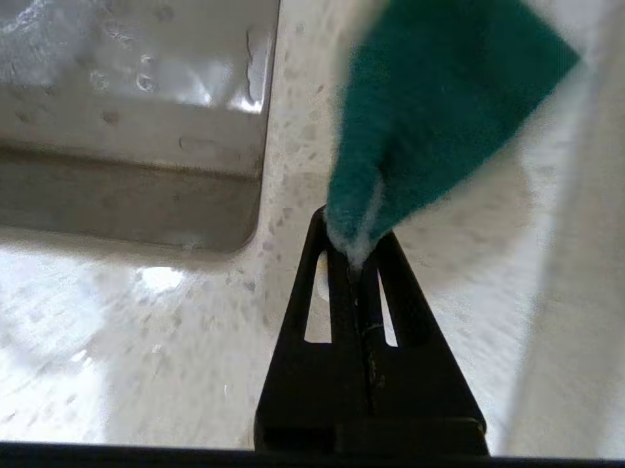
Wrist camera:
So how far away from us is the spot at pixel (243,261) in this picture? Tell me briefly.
5.8 in.
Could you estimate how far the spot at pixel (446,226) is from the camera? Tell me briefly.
Depth: 5.7 in.
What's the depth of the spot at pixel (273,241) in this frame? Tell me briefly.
Around 5.7 in.
